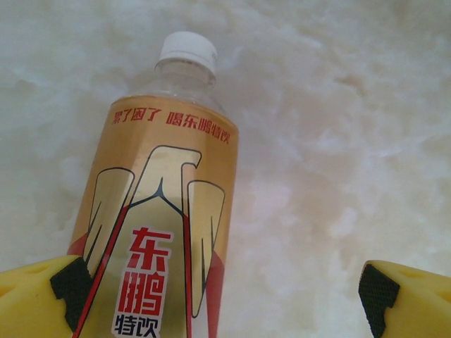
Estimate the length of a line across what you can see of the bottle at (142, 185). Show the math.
Real size: about 6.0 cm
Edges: (88, 179), (231, 196)
Size in the image = sqrt((231 - 88)^2 + (196 - 179)^2) = 144 px
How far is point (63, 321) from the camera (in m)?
0.08
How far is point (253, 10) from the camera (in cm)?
20.3
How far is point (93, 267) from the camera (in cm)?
9.5
